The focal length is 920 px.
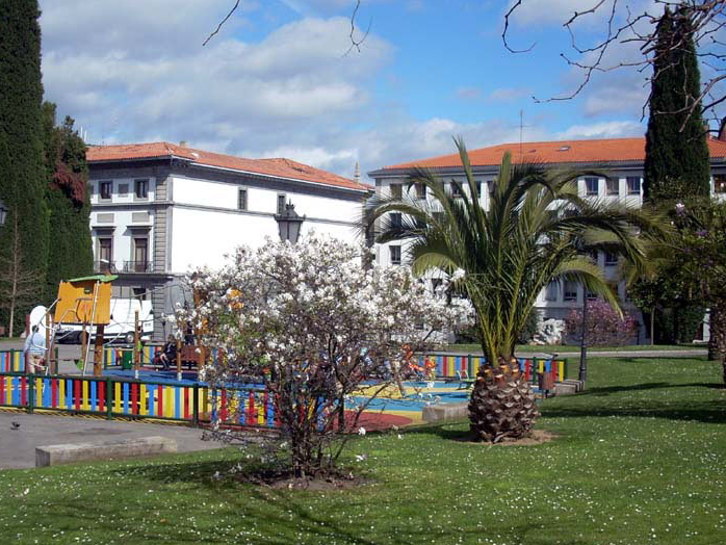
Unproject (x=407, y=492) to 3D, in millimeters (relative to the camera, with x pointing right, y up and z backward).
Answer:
(426, -2130, -8959)

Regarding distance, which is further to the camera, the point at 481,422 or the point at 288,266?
the point at 481,422

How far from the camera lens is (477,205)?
13.7 metres

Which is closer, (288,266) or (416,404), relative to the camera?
(288,266)

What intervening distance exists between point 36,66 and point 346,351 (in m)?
47.4

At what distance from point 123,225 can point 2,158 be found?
13325mm

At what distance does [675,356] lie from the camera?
3658 cm

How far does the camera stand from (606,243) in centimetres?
1566

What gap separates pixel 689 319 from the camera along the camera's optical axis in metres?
47.4

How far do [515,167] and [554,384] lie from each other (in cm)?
1101

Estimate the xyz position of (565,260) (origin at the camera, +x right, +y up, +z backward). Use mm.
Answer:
(3098, 185, -14203)

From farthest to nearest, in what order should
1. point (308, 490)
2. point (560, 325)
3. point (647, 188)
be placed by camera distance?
point (560, 325) → point (647, 188) → point (308, 490)

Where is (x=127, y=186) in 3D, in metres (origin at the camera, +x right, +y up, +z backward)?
(-16.27, 5.92, -62.81)

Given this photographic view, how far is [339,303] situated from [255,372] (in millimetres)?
1207

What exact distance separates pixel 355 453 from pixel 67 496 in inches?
151

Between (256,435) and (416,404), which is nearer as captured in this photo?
(256,435)

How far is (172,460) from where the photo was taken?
1217cm

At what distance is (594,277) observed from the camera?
15.0 m

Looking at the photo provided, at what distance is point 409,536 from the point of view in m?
7.26

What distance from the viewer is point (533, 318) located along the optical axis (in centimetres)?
5183

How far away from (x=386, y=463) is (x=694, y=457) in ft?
11.5

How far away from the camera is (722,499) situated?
27.3 ft

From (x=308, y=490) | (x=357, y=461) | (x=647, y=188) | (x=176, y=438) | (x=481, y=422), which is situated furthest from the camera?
(x=647, y=188)
